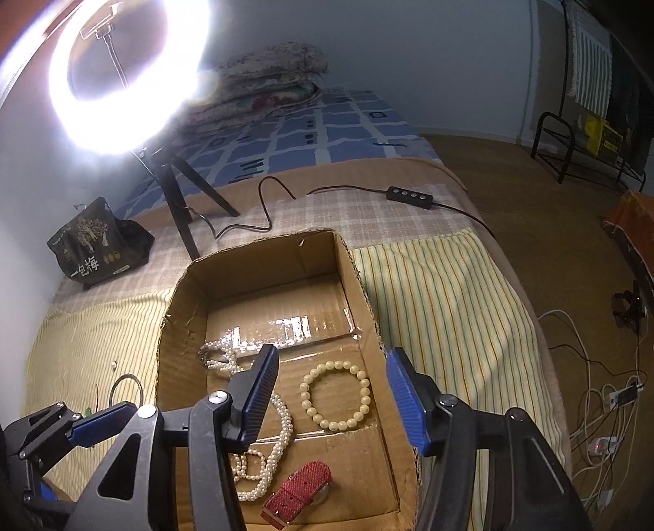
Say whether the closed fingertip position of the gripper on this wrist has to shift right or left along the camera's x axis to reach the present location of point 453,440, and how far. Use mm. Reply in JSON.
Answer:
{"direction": "right", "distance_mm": 34}

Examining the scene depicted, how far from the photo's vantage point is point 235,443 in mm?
60

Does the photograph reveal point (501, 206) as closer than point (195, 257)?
No

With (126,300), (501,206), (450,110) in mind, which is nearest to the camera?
(126,300)

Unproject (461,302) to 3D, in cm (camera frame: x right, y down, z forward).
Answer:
(13.4, 1.9, 23.0)

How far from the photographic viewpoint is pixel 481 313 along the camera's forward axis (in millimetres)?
219

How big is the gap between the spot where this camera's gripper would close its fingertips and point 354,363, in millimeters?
91

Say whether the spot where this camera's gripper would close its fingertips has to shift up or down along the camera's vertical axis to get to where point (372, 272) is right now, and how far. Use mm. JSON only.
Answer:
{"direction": "up", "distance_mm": 49}

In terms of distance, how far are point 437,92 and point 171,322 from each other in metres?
1.741

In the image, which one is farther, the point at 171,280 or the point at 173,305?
the point at 171,280

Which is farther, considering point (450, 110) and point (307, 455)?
point (450, 110)

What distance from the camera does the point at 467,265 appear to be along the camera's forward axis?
25.3 cm

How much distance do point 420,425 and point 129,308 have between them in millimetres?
410

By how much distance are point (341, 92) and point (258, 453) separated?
1.492 meters

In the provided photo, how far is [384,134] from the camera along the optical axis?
0.587 metres

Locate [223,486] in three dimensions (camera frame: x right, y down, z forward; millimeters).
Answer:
(-24, 47, 40)

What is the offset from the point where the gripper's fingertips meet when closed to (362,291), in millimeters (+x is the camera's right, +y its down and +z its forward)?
(23, -31, 57)

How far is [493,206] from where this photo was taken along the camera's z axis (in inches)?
33.32

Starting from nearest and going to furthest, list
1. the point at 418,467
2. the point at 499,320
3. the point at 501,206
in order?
the point at 418,467
the point at 499,320
the point at 501,206

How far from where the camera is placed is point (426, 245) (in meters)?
0.283

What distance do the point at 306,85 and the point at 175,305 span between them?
0.968m

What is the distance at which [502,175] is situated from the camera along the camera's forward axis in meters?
0.997

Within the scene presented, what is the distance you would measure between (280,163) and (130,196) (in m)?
0.634

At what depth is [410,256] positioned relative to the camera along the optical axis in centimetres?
27.7

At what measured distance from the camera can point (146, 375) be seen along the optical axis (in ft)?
0.754

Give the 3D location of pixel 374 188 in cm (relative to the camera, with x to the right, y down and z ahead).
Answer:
(7.3, -15.3, 38.2)

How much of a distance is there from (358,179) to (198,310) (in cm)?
32.6
